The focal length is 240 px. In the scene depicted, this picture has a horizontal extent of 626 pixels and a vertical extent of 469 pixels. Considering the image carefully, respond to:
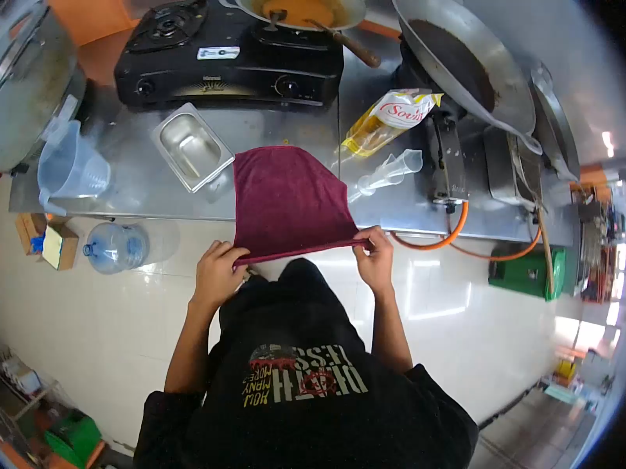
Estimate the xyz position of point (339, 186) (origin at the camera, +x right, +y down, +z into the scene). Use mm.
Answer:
(62, -108, 539)

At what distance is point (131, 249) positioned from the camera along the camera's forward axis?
935mm

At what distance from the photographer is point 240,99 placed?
49.0cm

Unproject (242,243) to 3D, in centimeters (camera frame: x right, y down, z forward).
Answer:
(-14.8, 1.8, 49.6)

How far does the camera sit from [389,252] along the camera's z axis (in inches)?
17.10

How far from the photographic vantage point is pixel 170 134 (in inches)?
16.02

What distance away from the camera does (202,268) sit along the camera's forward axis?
380 mm

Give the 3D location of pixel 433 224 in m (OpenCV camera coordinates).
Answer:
(0.343, -0.029, 0.623)

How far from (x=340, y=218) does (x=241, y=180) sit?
23.4cm

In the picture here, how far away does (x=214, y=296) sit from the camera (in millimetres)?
359

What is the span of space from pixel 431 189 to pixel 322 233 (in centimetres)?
36.8

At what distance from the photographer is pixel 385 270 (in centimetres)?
42.5

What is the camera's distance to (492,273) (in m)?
1.632

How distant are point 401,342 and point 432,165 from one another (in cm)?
49.8

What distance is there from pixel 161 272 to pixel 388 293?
1.292 m

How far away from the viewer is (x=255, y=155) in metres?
0.507
